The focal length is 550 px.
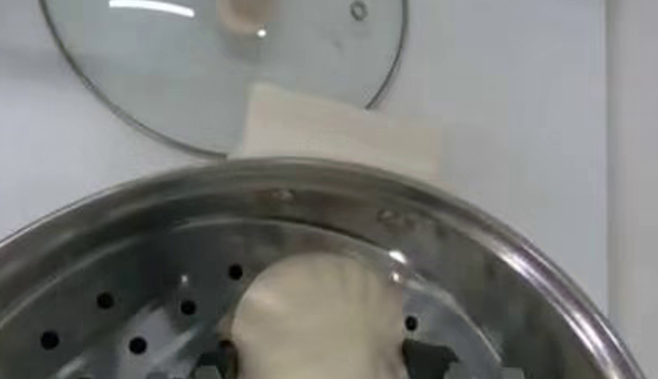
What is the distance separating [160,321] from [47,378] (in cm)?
5.2

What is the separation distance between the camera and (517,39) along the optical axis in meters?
0.510

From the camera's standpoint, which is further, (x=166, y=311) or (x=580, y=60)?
(x=580, y=60)

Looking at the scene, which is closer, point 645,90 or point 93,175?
point 93,175

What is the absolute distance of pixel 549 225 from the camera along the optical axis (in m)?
0.474

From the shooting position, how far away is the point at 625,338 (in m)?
0.463

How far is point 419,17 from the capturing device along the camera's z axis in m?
0.479

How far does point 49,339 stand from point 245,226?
0.326 ft

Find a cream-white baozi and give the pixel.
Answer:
(321,329)

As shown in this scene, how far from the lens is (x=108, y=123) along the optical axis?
37.6 centimetres

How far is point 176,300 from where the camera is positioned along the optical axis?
243mm

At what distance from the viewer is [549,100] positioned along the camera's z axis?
0.505 metres

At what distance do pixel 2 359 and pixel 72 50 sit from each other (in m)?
0.236

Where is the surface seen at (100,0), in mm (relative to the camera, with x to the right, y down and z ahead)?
(-164, -135, 394)

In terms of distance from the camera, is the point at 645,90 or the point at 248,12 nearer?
the point at 248,12

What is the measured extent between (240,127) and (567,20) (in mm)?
335

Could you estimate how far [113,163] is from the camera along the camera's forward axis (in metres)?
0.369

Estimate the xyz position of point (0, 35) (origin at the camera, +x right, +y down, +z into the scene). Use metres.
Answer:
(-0.224, -0.105, 0.368)
